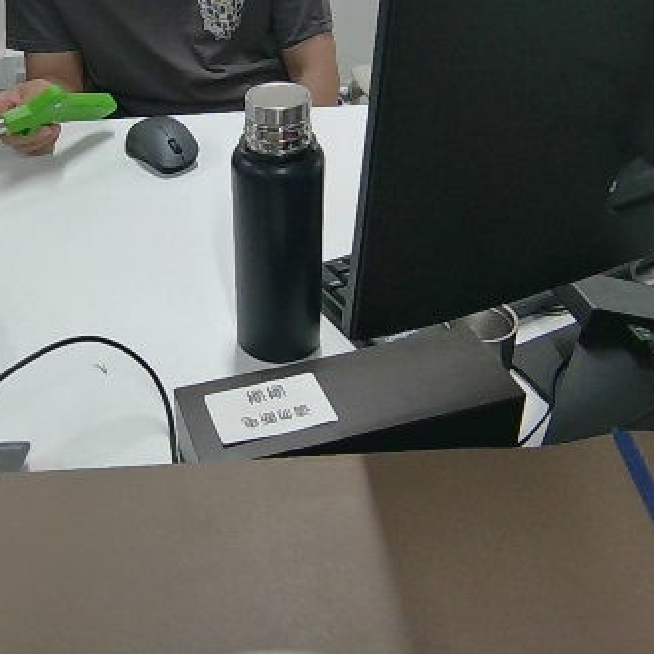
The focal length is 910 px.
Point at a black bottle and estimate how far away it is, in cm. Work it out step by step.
Location: (279, 163)
Opposite edges: (234, 222), (321, 222)
Size in the image = 321 − 234 = 87 px
True size ≈ 6.6 cm
Distance = focal length × true size / size in the image = 910 × 6.6 / 87 = 69.0 cm
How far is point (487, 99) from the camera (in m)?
0.49
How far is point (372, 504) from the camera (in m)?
0.50
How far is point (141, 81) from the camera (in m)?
1.38
